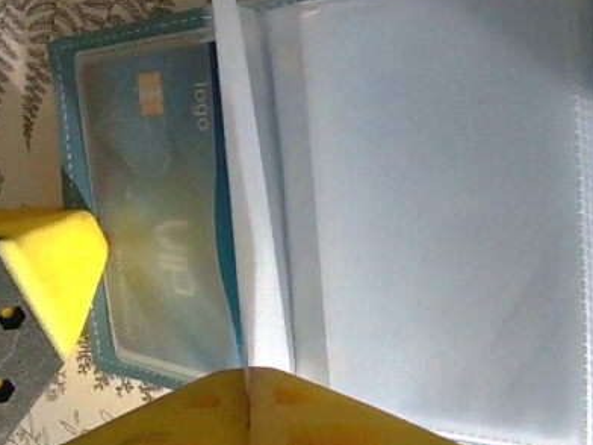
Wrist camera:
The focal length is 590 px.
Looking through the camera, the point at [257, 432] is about seven centimetres away.
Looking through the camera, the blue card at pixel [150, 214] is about sixteen centimetres away.
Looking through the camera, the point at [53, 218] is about sixteen centimetres away.
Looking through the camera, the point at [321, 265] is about fourteen centimetres away.
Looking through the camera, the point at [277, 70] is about thirteen centimetres away.
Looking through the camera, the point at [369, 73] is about twelve centimetres away.
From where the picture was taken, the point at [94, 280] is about sixteen centimetres away.
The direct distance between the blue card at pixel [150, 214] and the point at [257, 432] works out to nine centimetres.
